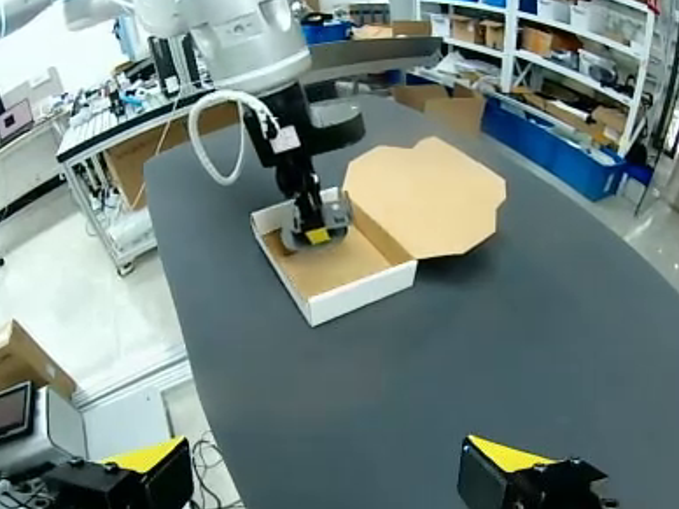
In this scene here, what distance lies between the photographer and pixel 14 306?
1563 millimetres

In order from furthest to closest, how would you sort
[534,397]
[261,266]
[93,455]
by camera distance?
[93,455], [261,266], [534,397]

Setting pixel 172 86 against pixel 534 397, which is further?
pixel 172 86

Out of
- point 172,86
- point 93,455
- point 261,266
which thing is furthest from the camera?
point 172,86

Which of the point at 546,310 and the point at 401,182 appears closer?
the point at 546,310

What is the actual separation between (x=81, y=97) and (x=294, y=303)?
2391mm

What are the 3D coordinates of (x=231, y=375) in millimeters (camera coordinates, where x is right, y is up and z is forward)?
(-116, -127, 368)

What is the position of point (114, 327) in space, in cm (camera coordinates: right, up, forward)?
(-99.9, -29.0, 139.6)

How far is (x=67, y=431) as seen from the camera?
2.675ft

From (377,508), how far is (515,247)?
0.41 meters

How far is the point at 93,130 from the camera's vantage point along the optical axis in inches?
50.75

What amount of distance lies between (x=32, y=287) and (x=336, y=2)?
11.515 ft

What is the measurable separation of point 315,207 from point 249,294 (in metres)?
0.14

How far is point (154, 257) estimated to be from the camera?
173.0 cm

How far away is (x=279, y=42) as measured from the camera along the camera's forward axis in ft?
0.96

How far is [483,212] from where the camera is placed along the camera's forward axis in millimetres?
450

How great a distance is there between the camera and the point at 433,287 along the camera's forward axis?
1.474 ft

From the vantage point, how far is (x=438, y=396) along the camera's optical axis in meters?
0.34

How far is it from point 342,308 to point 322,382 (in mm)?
92

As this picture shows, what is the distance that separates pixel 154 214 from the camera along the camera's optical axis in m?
0.63

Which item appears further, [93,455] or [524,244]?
[93,455]

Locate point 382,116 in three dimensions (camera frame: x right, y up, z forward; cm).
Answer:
(11.1, 36.5, 91.8)

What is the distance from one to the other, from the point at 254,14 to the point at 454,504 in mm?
456
